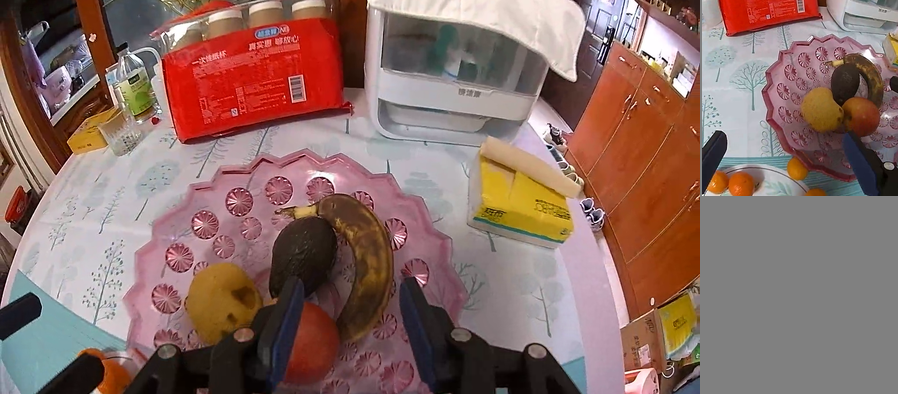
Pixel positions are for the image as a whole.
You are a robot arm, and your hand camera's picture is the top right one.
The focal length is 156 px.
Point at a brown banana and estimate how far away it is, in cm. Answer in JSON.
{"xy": [872, 76], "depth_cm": 26.4}
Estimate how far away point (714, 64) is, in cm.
35.3
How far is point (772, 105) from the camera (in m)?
0.217
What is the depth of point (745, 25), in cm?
38.4
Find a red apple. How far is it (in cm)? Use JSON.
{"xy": [862, 119], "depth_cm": 21.2}
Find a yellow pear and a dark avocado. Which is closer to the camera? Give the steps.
Yellow pear: pixel (820, 110), depth ≈ 21.7 cm
Dark avocado: pixel (844, 83), depth ≈ 26.2 cm
Compare the depths: 21.7 < 26.2
Closer: yellow pear
